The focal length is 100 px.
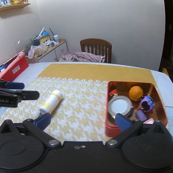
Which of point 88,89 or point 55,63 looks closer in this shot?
point 88,89

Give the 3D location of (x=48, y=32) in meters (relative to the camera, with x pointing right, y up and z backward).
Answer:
(-0.516, 0.749, -1.147)

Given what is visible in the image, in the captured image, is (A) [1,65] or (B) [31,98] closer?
(B) [31,98]

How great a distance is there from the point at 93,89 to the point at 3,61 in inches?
33.63

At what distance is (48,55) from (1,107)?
672mm

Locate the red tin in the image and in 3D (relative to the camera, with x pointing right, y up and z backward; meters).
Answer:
(112, 129), at (0.064, -0.105, -0.220)

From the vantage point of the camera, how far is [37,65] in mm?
725

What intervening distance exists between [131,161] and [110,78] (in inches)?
17.70

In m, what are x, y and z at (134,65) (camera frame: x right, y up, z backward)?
(0.641, 0.281, -1.187)

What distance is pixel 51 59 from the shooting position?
975 millimetres

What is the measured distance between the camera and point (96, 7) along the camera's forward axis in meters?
0.85

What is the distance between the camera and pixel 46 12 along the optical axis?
3.239 feet

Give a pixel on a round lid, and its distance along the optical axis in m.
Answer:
(119, 106), 0.288 m

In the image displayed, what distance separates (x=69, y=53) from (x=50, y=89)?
0.77 meters

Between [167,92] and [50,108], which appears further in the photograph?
[167,92]

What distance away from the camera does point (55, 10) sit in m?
0.96

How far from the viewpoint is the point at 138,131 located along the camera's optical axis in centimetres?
7.4

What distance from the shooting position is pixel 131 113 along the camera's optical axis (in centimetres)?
27.9

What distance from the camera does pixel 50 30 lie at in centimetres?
112.6

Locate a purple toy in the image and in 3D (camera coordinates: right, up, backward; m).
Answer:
(147, 104), at (0.187, -0.051, -0.258)
